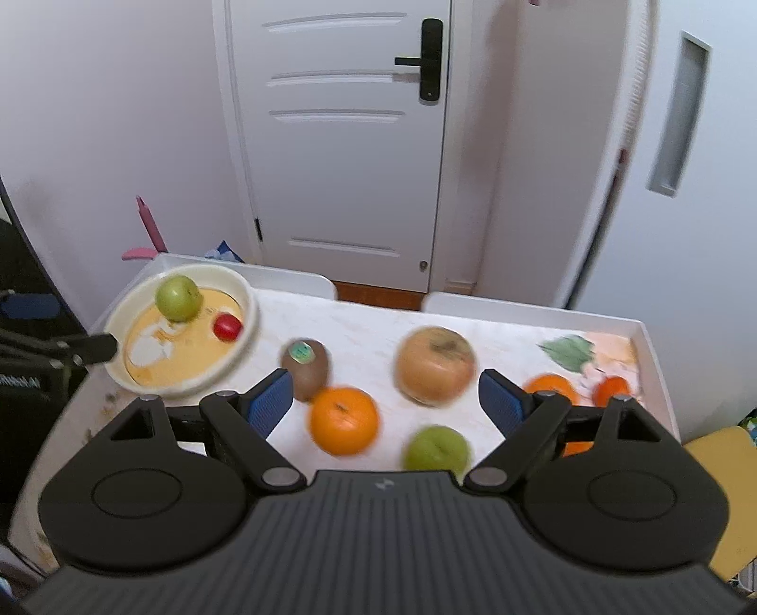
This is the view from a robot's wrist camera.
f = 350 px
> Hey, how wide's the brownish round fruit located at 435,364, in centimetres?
approx. 7.1 centimetres
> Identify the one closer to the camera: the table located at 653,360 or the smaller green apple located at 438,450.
the smaller green apple
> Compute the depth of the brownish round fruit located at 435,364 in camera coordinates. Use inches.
approx. 11.2 inches
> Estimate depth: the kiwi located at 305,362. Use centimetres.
approx. 31.3 centimetres
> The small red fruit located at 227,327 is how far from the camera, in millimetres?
approx. 352 millimetres
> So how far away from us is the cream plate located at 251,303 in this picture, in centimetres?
approx. 37.2 centimetres
